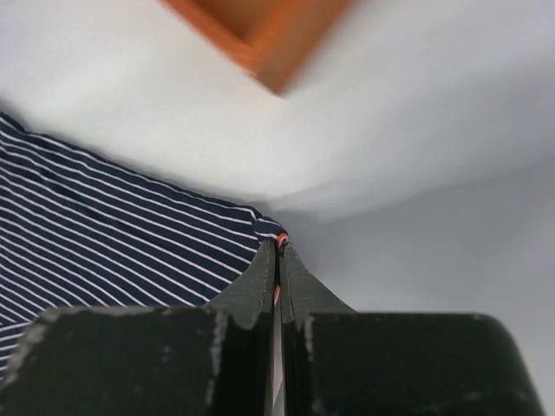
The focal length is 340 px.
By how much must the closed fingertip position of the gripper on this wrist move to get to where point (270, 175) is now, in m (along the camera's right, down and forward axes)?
(-0.005, -0.035, 0.024)

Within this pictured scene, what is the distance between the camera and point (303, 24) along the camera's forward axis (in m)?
0.134

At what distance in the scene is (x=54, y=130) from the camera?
20.5 cm

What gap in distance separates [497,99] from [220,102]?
0.422ft

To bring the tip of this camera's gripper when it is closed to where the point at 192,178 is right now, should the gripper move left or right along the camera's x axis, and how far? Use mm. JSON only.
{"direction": "left", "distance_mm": 48}

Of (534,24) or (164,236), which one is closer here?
(534,24)

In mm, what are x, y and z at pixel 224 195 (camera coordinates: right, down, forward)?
(-31, -8, 181)

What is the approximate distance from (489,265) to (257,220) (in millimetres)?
110

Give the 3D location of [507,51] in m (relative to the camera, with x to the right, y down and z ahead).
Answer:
(0.095, -0.067, 0.141)

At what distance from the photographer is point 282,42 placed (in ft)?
0.432

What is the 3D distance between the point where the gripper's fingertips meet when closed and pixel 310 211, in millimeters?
30

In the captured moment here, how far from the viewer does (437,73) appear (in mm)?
149

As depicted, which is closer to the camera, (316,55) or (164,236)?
(316,55)

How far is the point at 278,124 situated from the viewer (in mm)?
169

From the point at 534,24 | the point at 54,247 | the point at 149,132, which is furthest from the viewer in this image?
the point at 54,247

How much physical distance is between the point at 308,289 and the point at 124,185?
0.499ft

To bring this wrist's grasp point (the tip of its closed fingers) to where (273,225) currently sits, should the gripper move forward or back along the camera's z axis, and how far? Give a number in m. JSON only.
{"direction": "forward", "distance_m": 0.019}

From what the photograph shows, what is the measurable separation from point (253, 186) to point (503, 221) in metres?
0.117

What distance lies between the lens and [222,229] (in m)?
0.186

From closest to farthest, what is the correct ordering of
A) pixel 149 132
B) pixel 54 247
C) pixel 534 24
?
pixel 534 24 → pixel 149 132 → pixel 54 247

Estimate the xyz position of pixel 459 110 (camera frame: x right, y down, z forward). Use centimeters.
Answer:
(7.8, -4.4, 14.8)

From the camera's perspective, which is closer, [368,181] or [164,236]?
[368,181]

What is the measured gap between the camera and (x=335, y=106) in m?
0.161

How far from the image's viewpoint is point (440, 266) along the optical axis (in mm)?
157

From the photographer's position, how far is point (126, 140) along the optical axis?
19.3 cm

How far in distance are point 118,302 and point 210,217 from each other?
0.265ft

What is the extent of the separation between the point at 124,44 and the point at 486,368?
0.712 ft
